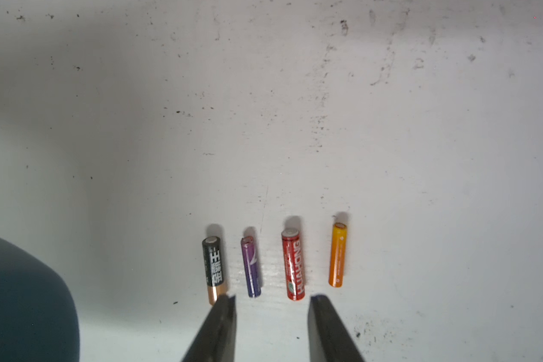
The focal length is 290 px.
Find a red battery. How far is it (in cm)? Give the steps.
Position in the image: (291, 242)
Endpoints: (290, 228), (297, 300)
Span in the image = √((297 - 290)² + (300 - 228)²) = 72 px
True span ≈ 5.0 cm
Depth = focal length × true span / span in the image = 290 × 5.0 / 72 = 20.1 cm
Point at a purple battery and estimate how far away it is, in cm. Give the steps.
Position in the image: (248, 242)
Endpoints: (246, 236), (256, 296)
Span in the image = √((256 - 246)² + (296 - 236)²) = 61 px
True span ≈ 4.6 cm
Depth = focal length × true span / span in the image = 290 × 4.6 / 61 = 21.9 cm
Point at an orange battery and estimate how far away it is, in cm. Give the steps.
Position in the image: (339, 229)
Endpoints: (335, 286), (340, 223)
Span in the image = √((340 - 335)² + (286 - 223)²) = 63 px
True span ≈ 4.5 cm
Depth = focal length × true span / span in the image = 290 × 4.5 / 63 = 20.7 cm
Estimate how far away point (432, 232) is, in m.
0.201
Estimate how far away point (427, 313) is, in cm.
21.1
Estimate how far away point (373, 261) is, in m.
0.211
